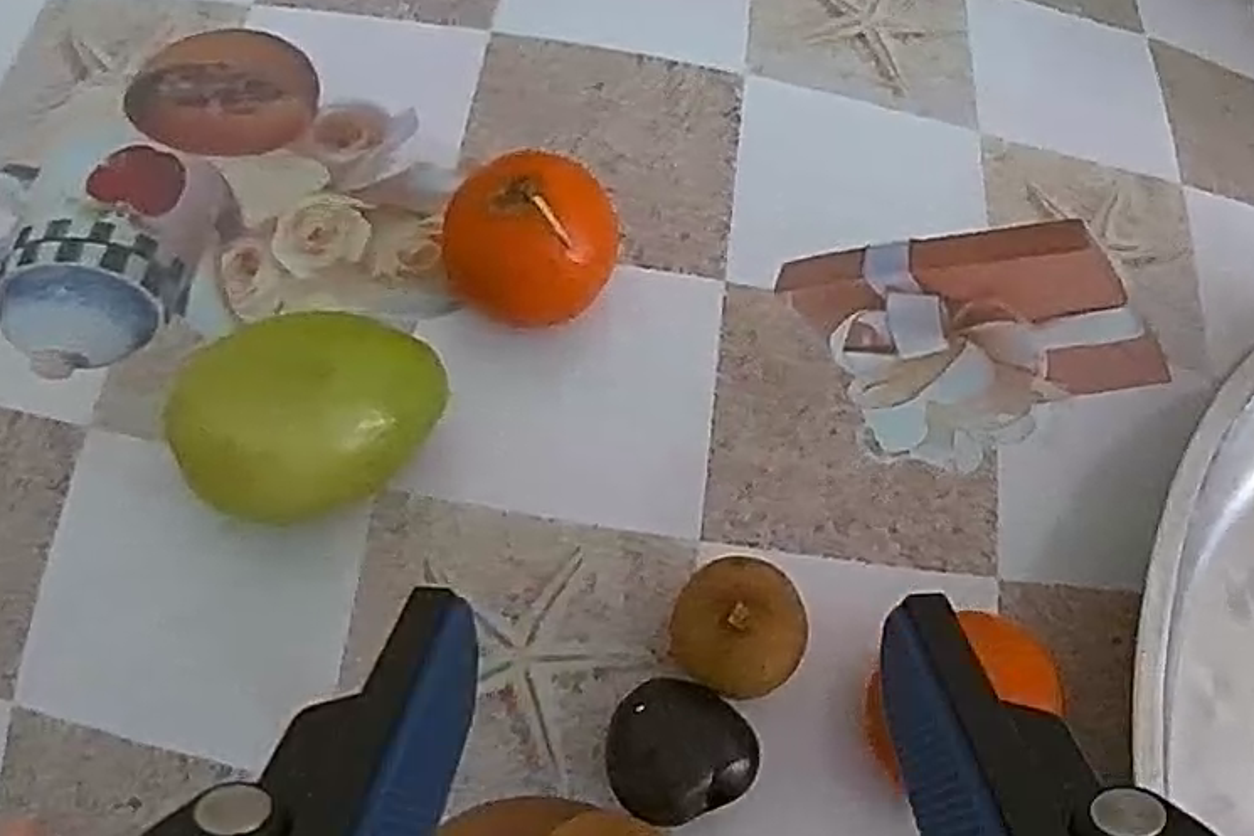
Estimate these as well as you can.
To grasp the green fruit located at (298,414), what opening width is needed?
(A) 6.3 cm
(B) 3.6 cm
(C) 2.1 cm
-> (B)
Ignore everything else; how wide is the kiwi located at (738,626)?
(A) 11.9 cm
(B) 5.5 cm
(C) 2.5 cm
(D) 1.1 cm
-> (C)
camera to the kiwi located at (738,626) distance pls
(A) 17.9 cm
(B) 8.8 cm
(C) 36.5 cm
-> (A)
